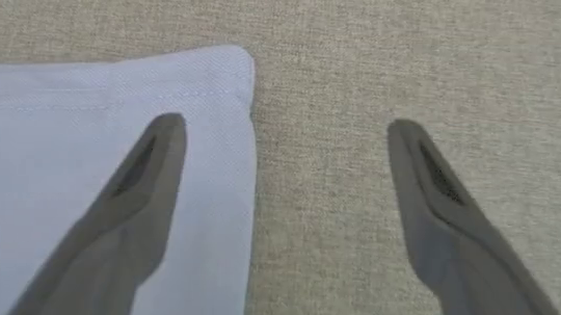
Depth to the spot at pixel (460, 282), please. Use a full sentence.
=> The spot at pixel (460, 282) is at a depth of 0.083 m.
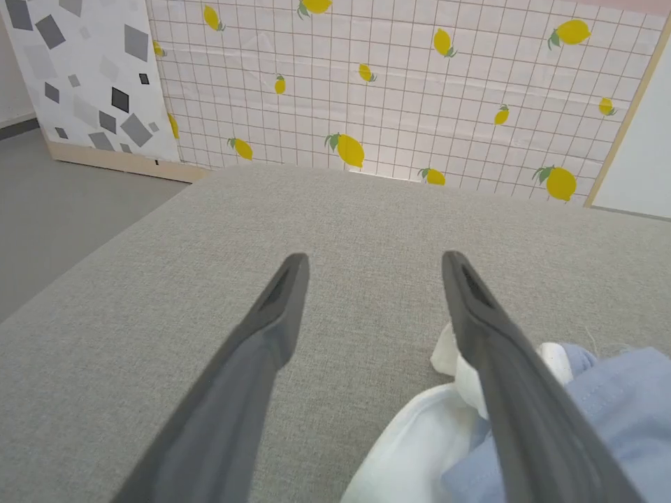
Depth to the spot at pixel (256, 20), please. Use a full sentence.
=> The spot at pixel (256, 20) is at a depth of 0.854 m.
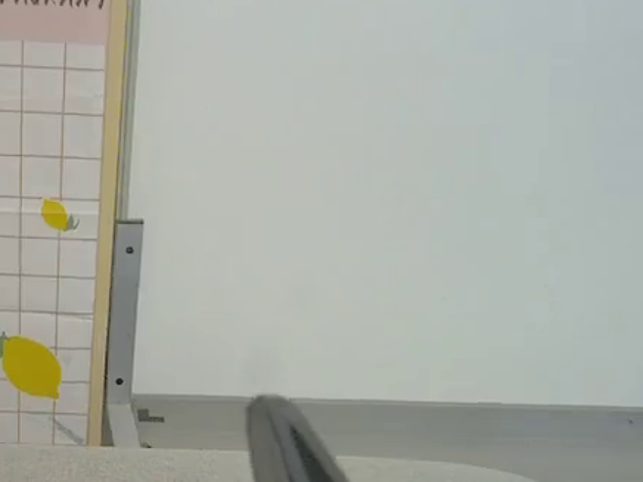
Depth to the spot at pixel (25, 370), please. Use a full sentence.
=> The spot at pixel (25, 370) is at a depth of 0.916 m.
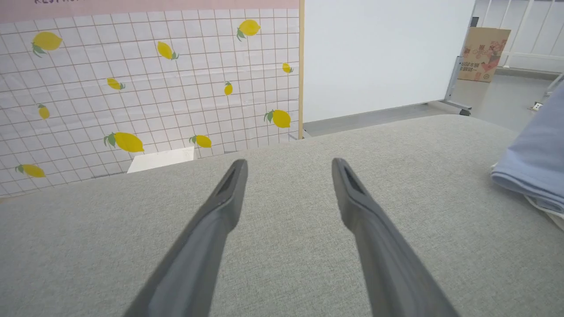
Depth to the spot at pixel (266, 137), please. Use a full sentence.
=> The spot at pixel (266, 137) is at a depth of 0.972 m.
